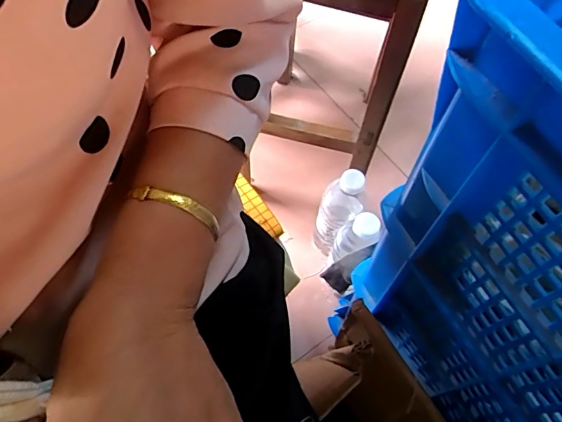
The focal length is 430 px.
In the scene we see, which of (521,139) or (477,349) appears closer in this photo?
(521,139)

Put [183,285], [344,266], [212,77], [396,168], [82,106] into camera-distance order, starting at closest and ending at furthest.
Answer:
[82,106] < [183,285] < [212,77] < [344,266] < [396,168]

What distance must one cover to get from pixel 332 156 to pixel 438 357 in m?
0.456

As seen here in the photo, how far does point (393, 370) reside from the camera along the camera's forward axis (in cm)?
36.7

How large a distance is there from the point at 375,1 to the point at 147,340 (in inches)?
13.37

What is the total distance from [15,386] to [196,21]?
0.658ft

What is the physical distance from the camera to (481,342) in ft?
1.045

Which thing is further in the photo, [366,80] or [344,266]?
[366,80]

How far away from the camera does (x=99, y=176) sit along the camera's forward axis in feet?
0.722

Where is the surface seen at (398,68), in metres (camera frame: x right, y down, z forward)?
(0.124, -0.150, 0.450)

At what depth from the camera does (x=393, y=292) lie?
43.2cm

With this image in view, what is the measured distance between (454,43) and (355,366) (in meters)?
0.269

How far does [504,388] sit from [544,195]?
166mm

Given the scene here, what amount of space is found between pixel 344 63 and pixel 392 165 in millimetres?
232

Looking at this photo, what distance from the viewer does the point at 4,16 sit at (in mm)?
125

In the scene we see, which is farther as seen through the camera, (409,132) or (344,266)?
(409,132)

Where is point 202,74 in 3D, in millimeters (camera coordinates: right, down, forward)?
(-43, -75, 240)

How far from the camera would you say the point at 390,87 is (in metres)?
0.470

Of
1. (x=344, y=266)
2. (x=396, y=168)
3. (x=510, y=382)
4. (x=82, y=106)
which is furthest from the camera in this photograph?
(x=396, y=168)

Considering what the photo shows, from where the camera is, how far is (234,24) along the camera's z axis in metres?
0.238

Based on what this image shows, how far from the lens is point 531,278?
0.246 meters

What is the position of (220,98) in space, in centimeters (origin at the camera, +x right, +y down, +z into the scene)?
(-3.3, -6.2, 24.2)

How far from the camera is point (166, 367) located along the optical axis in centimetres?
19.6
